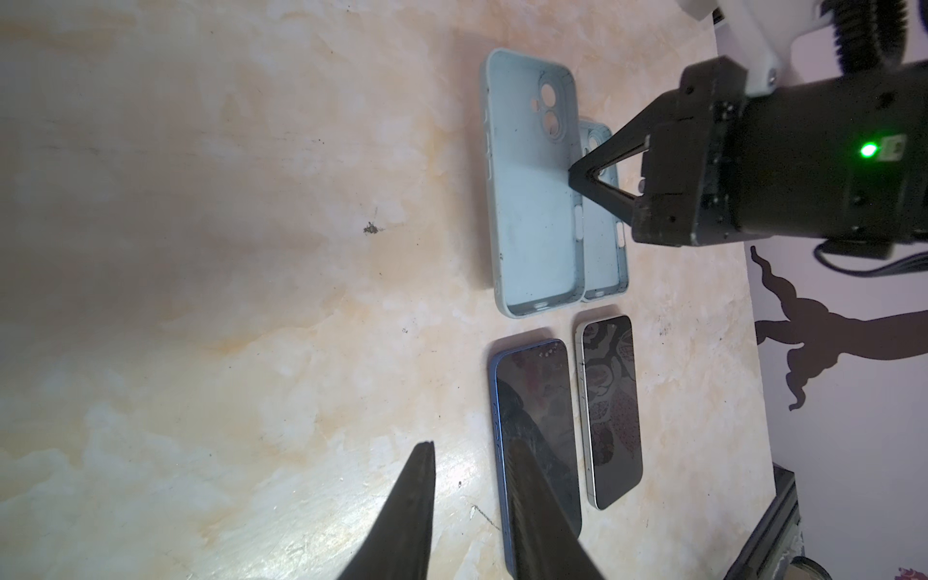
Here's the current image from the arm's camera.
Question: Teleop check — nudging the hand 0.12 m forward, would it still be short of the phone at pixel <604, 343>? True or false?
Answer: True.

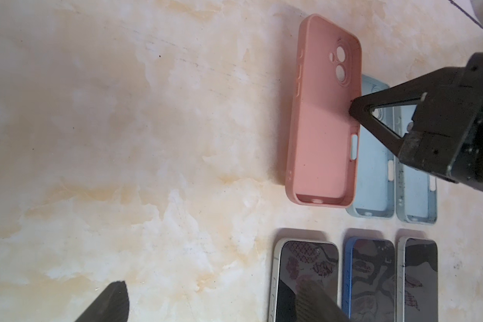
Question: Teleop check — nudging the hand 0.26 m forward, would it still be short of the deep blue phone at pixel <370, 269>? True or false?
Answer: False.

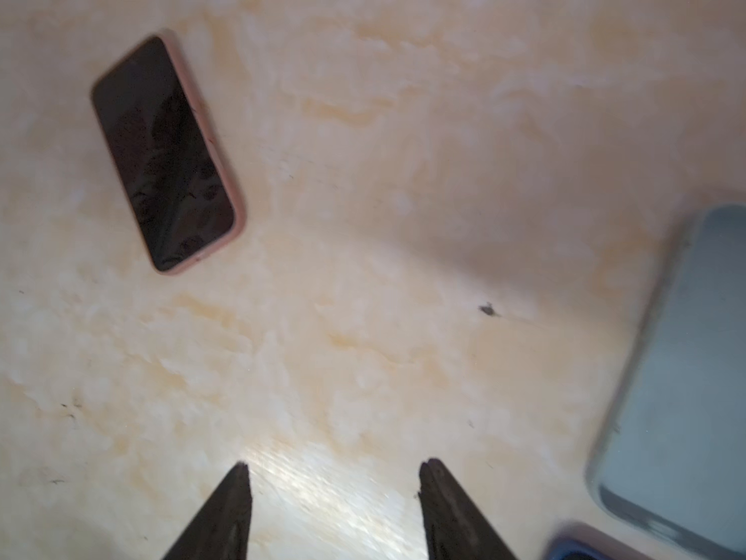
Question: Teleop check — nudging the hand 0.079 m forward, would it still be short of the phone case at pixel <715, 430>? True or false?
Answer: False.

